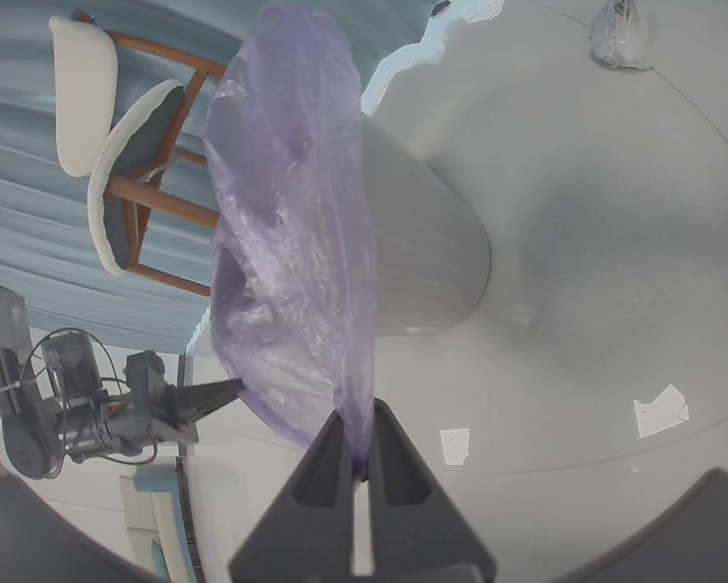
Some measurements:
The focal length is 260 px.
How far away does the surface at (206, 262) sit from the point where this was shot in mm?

1102

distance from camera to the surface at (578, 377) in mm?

184

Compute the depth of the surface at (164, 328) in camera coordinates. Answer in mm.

1884

